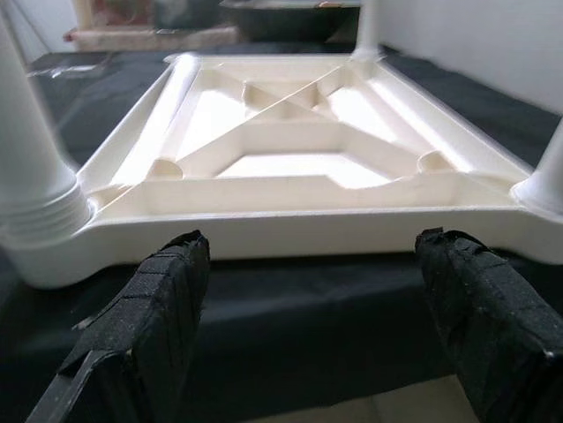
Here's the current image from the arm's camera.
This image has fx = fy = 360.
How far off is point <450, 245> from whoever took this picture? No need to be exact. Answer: 9 cm.
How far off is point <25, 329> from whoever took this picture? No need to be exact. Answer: 18 cm.
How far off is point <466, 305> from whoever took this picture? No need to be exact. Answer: 8 cm.
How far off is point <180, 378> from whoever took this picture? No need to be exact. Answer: 8 cm.
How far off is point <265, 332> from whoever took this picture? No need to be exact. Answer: 18 cm.
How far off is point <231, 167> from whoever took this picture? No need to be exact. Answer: 31 cm.
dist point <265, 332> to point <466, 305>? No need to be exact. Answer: 13 cm.
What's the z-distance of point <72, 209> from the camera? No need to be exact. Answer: 19 cm.
